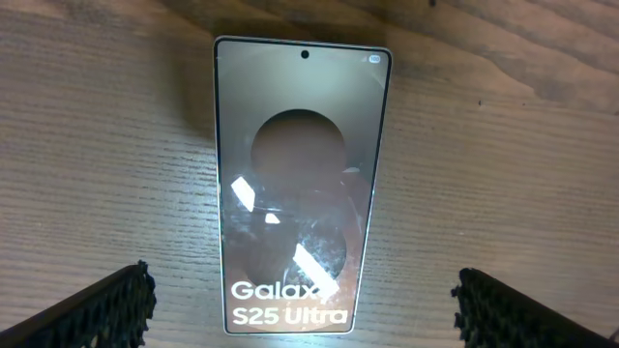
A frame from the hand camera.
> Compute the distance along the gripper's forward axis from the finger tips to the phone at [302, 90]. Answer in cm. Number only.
7.1
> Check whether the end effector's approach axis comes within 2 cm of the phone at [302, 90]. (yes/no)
no
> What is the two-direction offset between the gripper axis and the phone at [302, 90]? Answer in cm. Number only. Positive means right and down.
-0.3, -4.4
